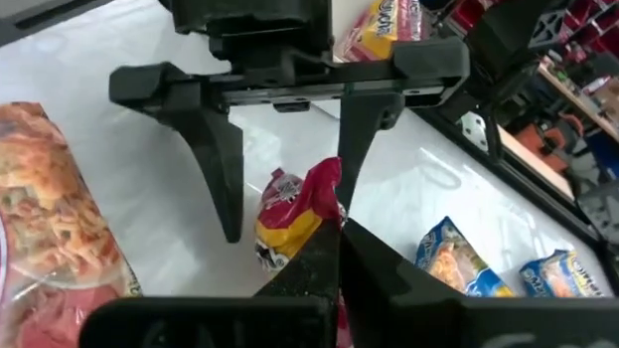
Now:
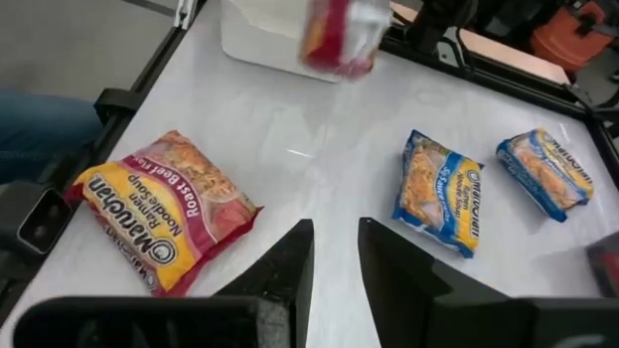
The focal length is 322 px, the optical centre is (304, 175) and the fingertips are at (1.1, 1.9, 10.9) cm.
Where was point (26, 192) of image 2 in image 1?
out of view
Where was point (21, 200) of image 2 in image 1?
out of view
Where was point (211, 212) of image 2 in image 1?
[20, 314]
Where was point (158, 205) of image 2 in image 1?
out of view
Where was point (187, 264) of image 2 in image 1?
out of view
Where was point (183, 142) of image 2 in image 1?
[43, 133]
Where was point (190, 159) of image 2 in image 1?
[35, 172]
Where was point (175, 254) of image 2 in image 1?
out of view
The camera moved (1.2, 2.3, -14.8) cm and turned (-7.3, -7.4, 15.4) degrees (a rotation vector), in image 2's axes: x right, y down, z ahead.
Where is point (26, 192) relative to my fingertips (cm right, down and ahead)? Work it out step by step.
Match in image 1: out of view, so can't triangulate
Depth ~ 23.0 cm
Right of the camera ~ -20.1 cm
Down from the camera ~ 1.2 cm
From the fingertips = (right, down, depth) - fingertips = (-20.1, 1.2, 23.0) - (1.1, 1.9, 10.9) = (-21.2, -0.7, 12.1) cm
Between the fingers? no
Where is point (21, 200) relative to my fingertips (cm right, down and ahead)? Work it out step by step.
Match in image 1: out of view, so can't triangulate
Depth ~ 22.6 cm
Right of the camera ~ -20.1 cm
Down from the camera ~ 1.8 cm
From the fingertips = (right, down, depth) - fingertips = (-20.1, 1.8, 22.6) - (1.1, 1.9, 10.9) = (-21.2, -0.1, 11.7) cm
Between the fingers? no
